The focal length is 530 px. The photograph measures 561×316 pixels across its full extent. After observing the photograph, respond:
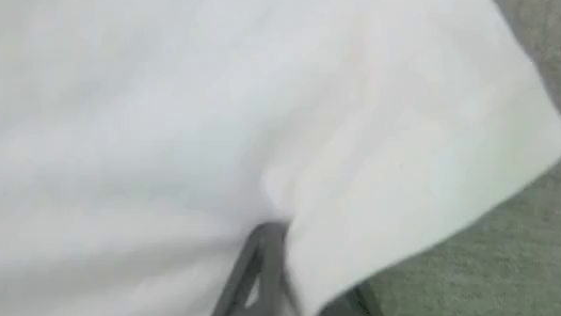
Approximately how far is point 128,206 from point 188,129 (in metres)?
0.017

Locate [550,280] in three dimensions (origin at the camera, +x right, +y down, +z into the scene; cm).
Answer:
(5.0, 2.3, 9.5)

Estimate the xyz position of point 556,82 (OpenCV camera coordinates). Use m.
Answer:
(0.053, -0.015, 0.100)

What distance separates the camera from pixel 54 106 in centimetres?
9.3

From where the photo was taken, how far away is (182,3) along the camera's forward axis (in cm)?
9.5

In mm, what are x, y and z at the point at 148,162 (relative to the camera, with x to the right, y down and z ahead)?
(-22, 1, 90)

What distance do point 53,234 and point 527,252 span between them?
84 mm

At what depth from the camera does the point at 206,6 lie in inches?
3.73

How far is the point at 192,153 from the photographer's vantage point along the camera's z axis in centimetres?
9.0

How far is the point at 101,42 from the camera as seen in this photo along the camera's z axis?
9.4cm

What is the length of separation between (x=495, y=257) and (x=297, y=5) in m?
0.058

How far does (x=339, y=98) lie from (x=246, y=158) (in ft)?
0.063

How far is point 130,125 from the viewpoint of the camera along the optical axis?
91 millimetres

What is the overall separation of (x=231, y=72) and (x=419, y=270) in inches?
1.92

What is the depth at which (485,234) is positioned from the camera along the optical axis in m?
0.095

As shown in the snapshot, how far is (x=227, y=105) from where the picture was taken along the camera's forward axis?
9.0 cm

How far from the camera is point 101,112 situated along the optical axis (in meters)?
0.092

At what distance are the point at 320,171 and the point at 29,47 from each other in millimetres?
55
